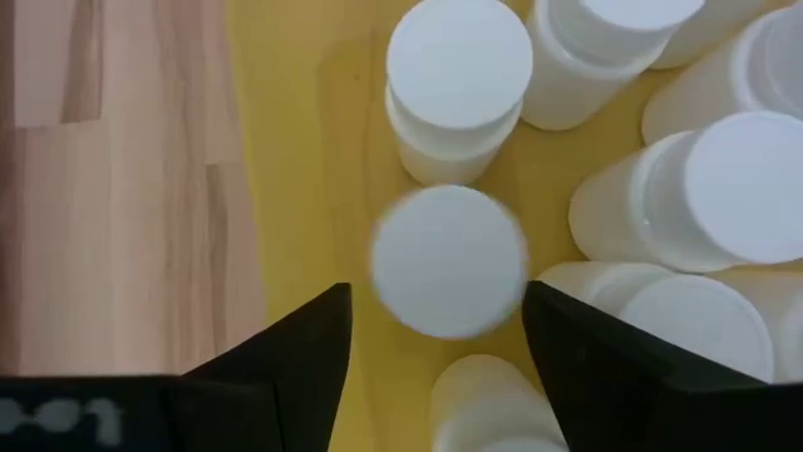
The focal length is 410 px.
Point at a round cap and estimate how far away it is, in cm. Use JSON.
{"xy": [461, 48], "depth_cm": 9.4}
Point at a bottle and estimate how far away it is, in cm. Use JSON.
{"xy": [745, 77], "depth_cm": 11.1}
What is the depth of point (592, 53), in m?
0.109
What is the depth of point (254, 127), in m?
0.173
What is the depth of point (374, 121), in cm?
17.1
